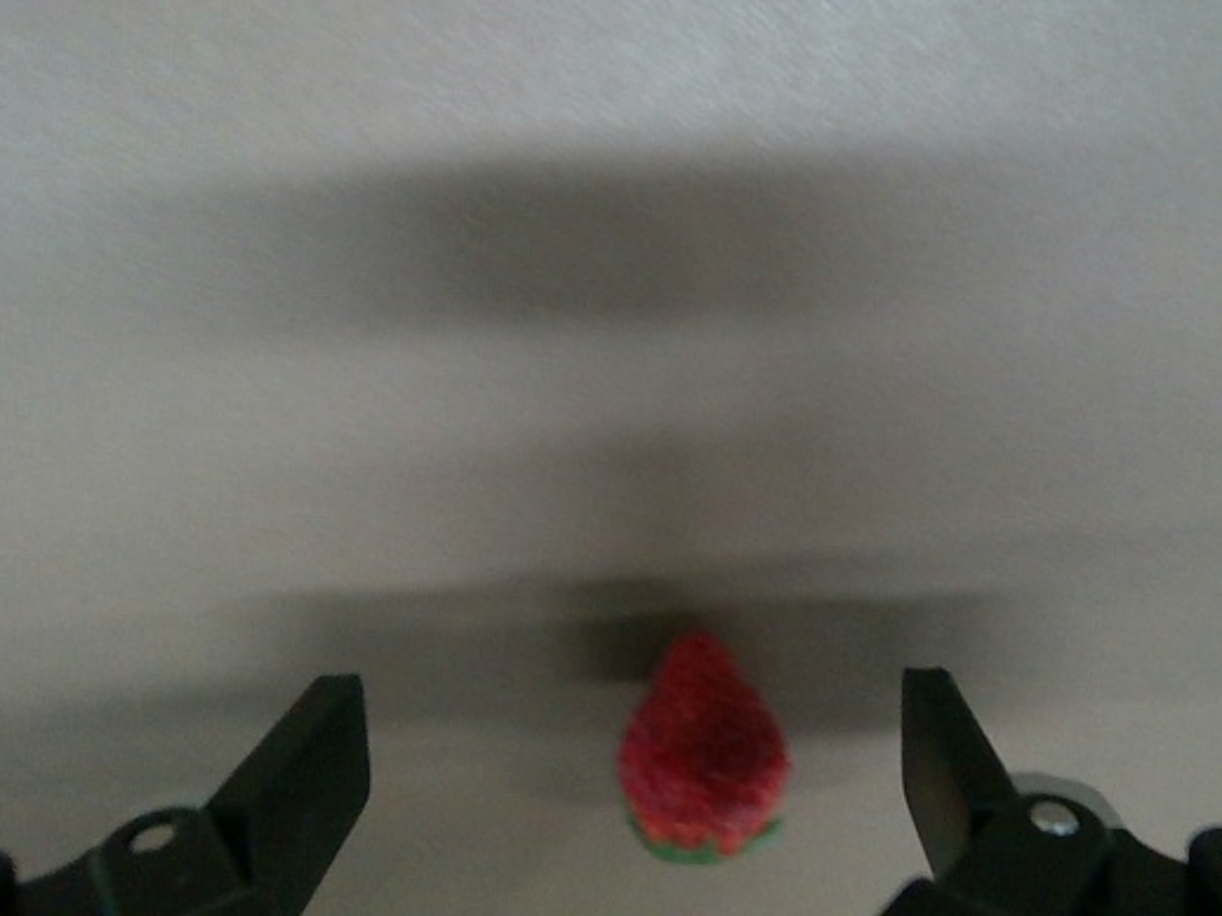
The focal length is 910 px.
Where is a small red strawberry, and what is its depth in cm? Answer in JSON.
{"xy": [702, 761], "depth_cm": 15.7}
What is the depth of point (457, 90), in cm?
15.1
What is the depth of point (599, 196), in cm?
15.5
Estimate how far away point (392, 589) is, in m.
0.173
